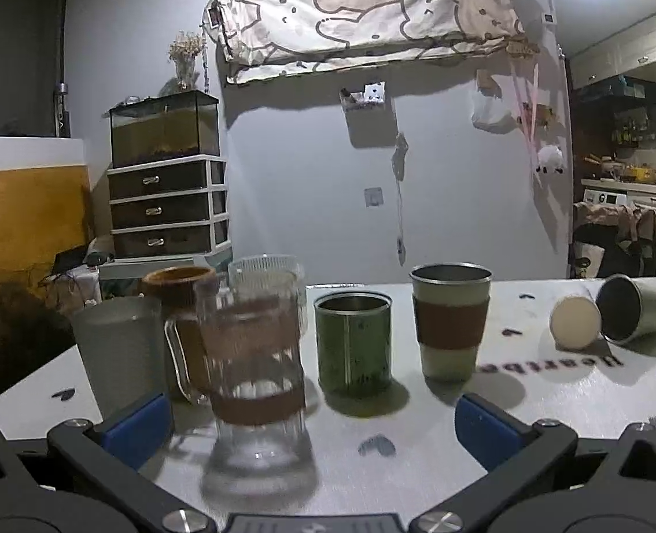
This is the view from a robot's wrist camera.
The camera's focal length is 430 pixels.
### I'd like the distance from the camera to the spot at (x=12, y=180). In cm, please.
Roughly 103.2 cm from the viewpoint.

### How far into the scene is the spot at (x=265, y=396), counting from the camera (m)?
0.297 m.

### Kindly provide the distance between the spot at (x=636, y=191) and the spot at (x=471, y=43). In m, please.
Around 1.911 m, point to point.

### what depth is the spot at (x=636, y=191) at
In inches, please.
About 89.2 in from the camera.

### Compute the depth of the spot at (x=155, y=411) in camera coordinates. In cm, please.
I'd say 12.6 cm.

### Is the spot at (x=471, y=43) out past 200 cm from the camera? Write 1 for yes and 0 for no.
0

